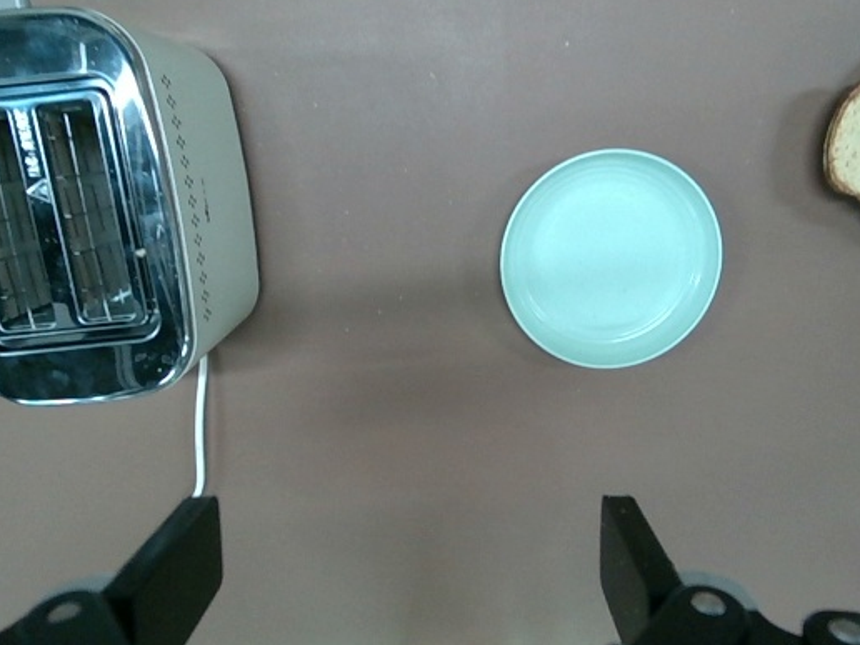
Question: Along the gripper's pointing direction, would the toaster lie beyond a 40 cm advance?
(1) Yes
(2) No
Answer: (2) No

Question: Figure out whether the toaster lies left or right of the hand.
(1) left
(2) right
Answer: (1) left

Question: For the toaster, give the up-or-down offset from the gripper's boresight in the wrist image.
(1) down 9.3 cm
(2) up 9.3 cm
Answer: (2) up 9.3 cm

